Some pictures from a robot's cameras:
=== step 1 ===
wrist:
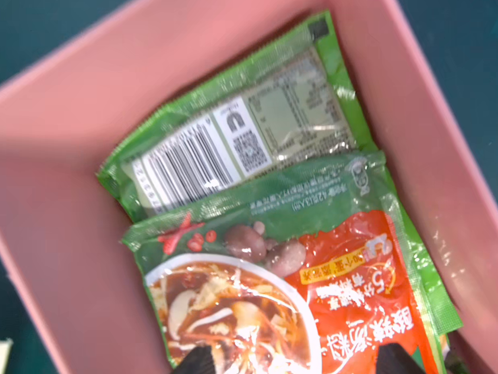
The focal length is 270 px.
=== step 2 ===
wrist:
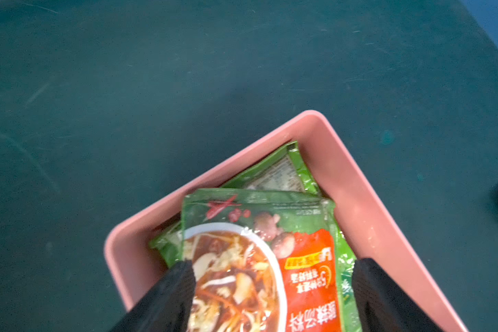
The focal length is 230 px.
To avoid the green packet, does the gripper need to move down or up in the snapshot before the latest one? Down.
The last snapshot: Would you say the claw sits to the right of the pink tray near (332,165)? No.
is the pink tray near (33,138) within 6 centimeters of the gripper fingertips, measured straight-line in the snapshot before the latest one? No.
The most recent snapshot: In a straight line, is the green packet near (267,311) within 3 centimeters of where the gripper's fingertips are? No.
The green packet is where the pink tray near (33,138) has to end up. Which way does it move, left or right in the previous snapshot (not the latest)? Right.
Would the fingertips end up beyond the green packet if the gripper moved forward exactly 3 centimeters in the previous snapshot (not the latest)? No.
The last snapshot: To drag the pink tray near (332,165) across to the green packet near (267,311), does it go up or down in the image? Down.
